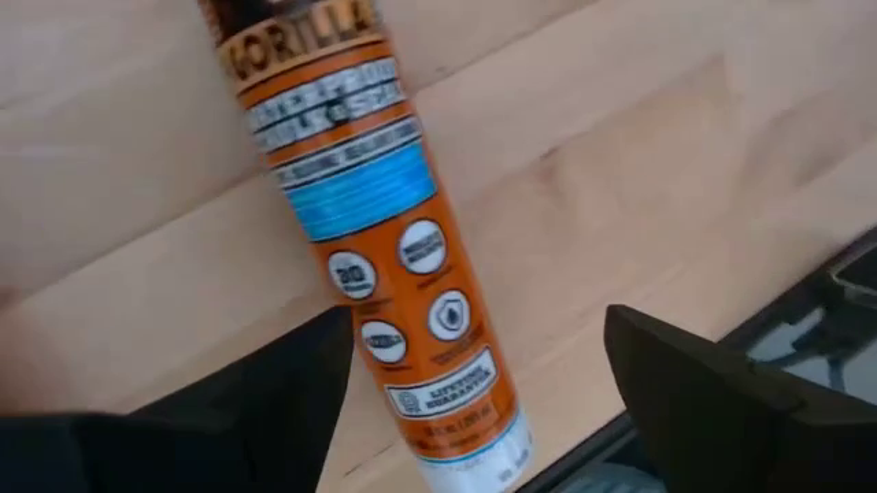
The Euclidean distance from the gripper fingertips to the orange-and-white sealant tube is 8.3 cm.
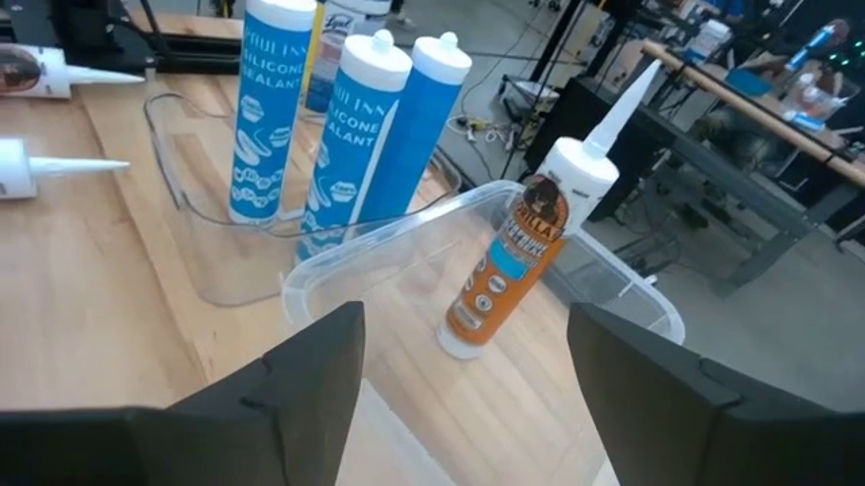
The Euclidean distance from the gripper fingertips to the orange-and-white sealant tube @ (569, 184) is 20.4 cm.
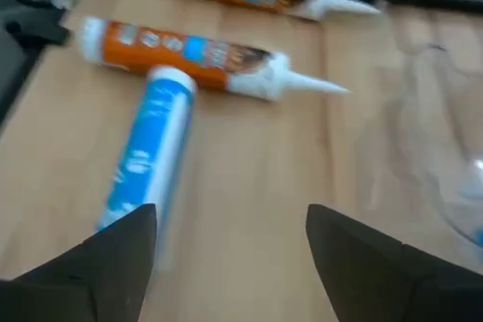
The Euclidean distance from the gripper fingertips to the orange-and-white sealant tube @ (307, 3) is 37.6 cm.
